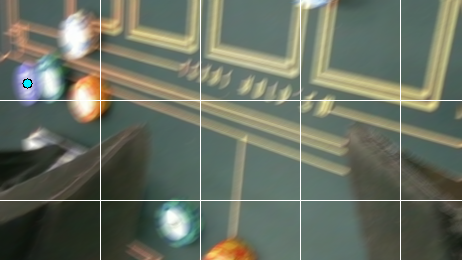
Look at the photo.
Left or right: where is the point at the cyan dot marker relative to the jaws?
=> left
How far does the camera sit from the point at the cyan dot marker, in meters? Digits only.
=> 0.490
